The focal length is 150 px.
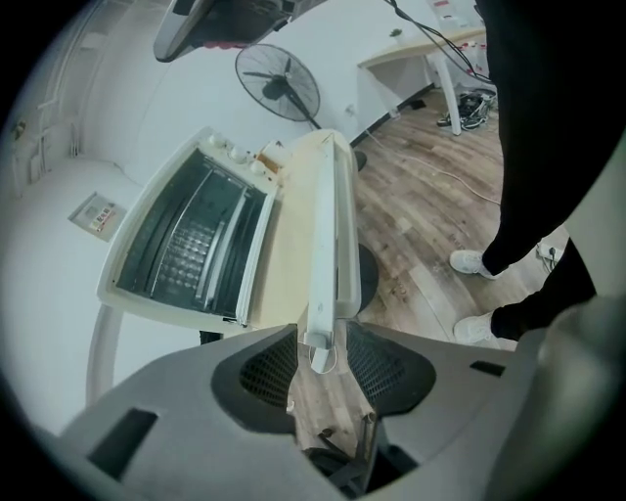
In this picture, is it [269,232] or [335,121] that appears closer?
[269,232]

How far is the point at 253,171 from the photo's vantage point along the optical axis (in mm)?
341

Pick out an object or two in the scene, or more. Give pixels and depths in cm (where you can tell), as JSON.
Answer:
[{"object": "white bar", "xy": [325, 245]}, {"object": "oven", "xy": [186, 235], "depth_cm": 38.7}]

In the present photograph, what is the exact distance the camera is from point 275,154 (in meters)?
0.465

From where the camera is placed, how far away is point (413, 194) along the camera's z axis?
0.928 m

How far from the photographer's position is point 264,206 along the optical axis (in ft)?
1.192

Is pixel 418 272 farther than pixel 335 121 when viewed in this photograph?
No

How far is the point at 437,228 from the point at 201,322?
1107 millimetres

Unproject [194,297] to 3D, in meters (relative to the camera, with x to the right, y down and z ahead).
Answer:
(-0.354, 0.137, 0.343)

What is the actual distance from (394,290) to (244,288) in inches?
32.60

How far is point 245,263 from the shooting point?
0.305 metres

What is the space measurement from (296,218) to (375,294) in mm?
784

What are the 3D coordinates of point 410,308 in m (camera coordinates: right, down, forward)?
(0.517, 0.325, 0.713)

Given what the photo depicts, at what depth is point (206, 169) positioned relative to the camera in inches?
11.28

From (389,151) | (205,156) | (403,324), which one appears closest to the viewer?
(205,156)

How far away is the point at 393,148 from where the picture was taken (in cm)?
119.0

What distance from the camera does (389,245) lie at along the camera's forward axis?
3.059 feet

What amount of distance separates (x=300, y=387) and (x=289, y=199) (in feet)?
4.664
